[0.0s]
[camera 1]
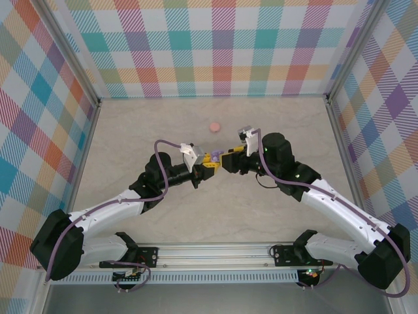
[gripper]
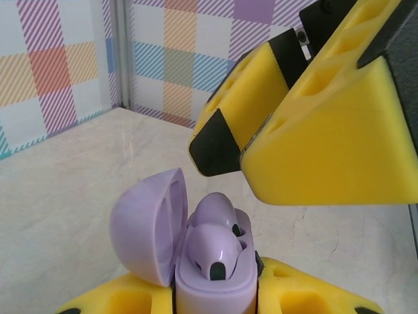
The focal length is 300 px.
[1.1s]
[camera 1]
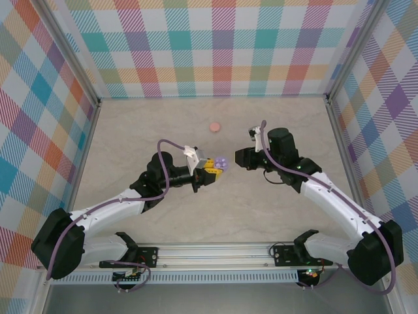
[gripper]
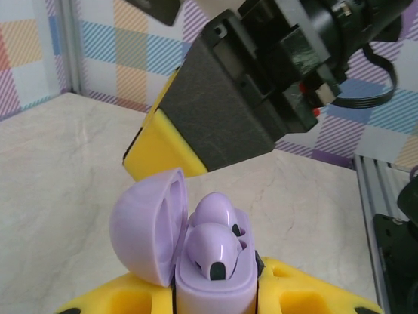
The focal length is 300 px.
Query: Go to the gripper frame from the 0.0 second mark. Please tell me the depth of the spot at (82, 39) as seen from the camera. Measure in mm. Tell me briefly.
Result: 690 millimetres.
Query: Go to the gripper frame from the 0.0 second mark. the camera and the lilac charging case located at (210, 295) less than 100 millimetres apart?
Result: Yes.
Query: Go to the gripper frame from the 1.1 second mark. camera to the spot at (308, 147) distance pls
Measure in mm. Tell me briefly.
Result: It's 701 millimetres away.
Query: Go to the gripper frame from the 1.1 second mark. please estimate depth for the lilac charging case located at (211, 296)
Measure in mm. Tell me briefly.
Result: Looks like 62 millimetres.
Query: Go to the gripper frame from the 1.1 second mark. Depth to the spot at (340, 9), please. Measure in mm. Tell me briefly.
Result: About 152 millimetres from the camera.
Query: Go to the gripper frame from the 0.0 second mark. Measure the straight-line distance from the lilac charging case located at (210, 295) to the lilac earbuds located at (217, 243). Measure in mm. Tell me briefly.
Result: roughly 11 millimetres
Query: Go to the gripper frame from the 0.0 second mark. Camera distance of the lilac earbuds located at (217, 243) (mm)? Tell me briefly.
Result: About 68 millimetres from the camera.
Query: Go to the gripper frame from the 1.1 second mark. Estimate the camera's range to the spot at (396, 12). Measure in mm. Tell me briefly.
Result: The depth is 175 millimetres.
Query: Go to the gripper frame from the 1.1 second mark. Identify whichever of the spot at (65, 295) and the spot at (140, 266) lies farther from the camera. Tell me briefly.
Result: The spot at (65, 295).
